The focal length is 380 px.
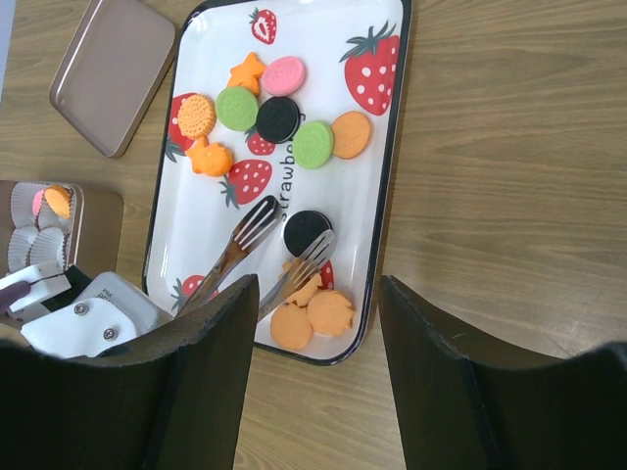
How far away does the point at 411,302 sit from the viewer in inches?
4.41

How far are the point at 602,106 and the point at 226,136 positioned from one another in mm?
328

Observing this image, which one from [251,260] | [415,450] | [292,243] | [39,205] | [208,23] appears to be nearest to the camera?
[415,450]

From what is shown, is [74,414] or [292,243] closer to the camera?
[74,414]

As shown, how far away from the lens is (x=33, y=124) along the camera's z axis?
56.9 cm

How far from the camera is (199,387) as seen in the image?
0.267 feet

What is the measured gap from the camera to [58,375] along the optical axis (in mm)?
42

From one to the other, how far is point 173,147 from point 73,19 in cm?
31.0

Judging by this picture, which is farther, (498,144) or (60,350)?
(498,144)

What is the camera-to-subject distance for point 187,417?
75mm

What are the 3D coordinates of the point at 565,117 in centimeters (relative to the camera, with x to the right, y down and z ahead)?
(18.3, -8.9, 28.0)

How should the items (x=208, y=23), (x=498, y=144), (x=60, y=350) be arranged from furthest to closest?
(x=208, y=23)
(x=498, y=144)
(x=60, y=350)

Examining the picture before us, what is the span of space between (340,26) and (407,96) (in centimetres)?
9.6

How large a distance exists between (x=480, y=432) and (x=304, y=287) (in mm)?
282

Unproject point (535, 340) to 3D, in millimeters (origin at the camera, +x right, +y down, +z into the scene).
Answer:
(160, 74, 278)

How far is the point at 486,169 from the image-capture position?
30.0 cm

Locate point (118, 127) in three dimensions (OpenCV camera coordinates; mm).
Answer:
(-257, -143, 489)

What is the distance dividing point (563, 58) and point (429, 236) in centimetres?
16.5

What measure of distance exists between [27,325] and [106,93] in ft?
1.43

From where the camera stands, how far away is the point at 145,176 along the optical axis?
0.46 meters

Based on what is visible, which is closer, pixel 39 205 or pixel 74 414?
pixel 74 414

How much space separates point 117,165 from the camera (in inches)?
19.06

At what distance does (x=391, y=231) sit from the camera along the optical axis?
32.9 cm
